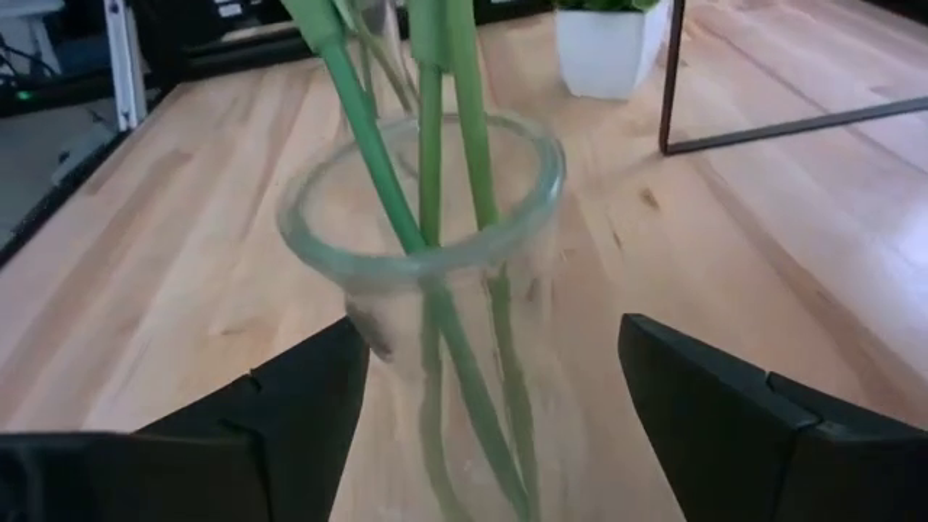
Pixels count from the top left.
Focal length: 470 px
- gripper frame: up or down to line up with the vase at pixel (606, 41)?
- Up.
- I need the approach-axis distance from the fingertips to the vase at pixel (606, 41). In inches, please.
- 10 in.
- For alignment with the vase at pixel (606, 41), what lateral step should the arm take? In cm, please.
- Right: 9 cm.
